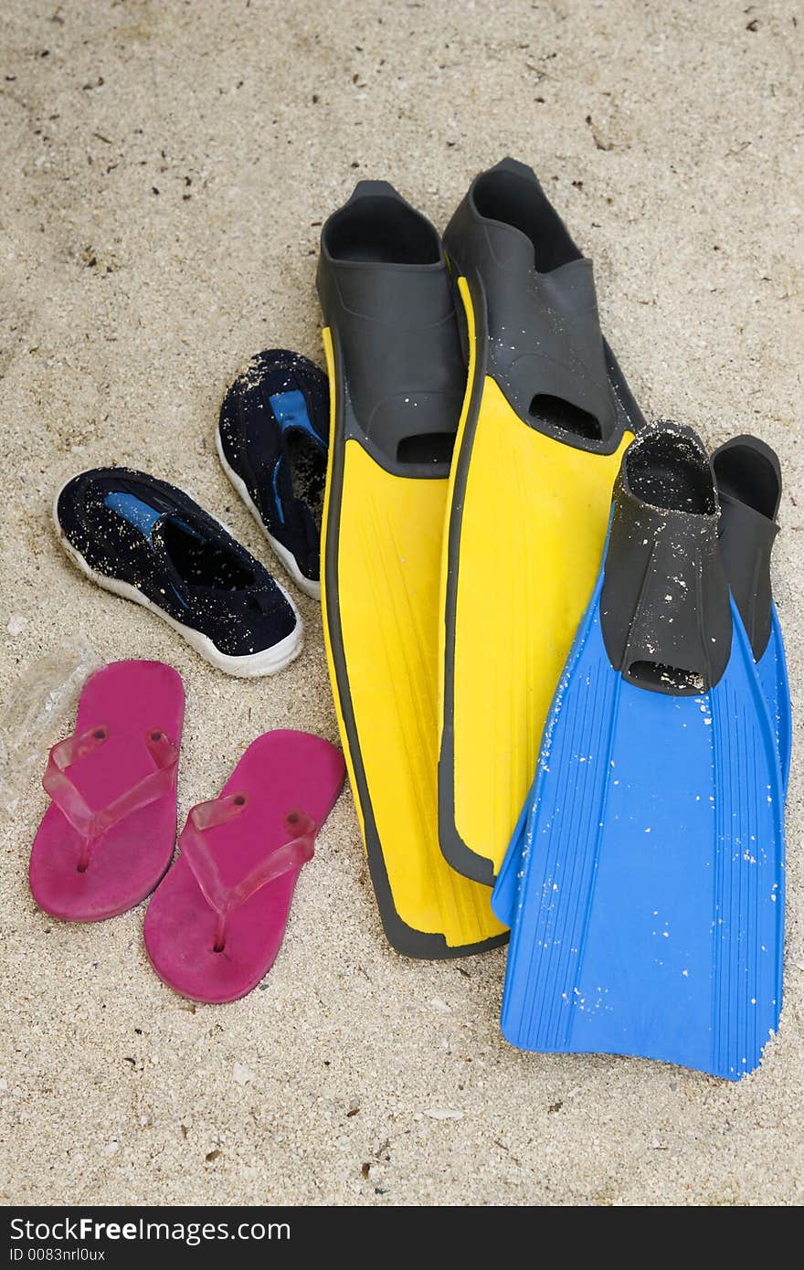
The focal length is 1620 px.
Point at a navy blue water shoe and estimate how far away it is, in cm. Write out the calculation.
Pixel: (280, 455)
Endpoints: (267, 351), (302, 589)
Size in the image = √((302 - 267)² + (589 - 351)²) = 241 px
True size ≈ 22.1 cm
Distance = focal length × true size / size in the image = 1620 × 22.1 / 241 = 148.6 cm
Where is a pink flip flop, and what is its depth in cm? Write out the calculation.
Pixel: (241, 868)
Endpoints: (181, 992), (308, 733)
Size in the image = √((308 - 181)² + (992 - 733)²) = 288 px
True size ≈ 23.3 cm
Distance = focal length × true size / size in the image = 1620 × 23.3 / 288 = 131.1 cm
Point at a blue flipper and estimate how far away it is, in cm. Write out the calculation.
Pixel: (656, 830)
Endpoints: (640, 1054), (645, 439)
Size in the image = √((645 - 640)² + (1054 - 439)²) = 615 px
True size ≈ 48.0 cm
Distance = focal length × true size / size in the image = 1620 × 48.0 / 615 = 126.4 cm
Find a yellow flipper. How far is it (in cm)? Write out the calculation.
Pixel: (393, 690)
Endpoints: (326, 329), (428, 954)
Size in the image = √((428 - 326)² + (954 - 329)²) = 633 px
True size ≈ 52.9 cm
Distance = focal length × true size / size in the image = 1620 × 52.9 / 633 = 135.4 cm
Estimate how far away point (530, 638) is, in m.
1.32
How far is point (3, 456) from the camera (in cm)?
149.5
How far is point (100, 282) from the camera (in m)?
1.57
